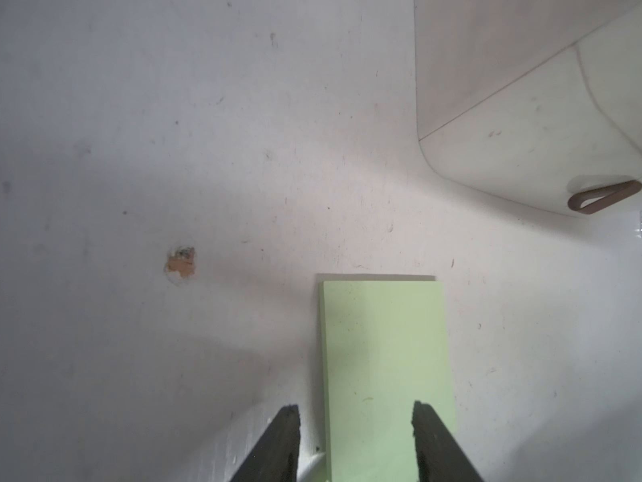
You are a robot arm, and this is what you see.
Check which of the surface at (263, 311) and the dark brown handle @ (604, 198) is farther from the camera. Reply in plain English. The dark brown handle @ (604, 198) is farther.
Give the depth of the surface at (282, 53) relative to the camera. Roughly is fine. Reply in plain English. Depth: 13 centimetres.
Give the depth of the surface at (289, 175) relative to the camera. Roughly is fine. Reply in plain English. The surface at (289, 175) sits about 12 centimetres away.
Between the surface at (97, 256) and the dark brown handle @ (604, 198), what's the distance? Roughly is fine. Reply in plain English. I'd say 27 centimetres.
Which is farther out, the surface at (305, 94) or the surface at (97, 256)? Reply in plain English. The surface at (305, 94).
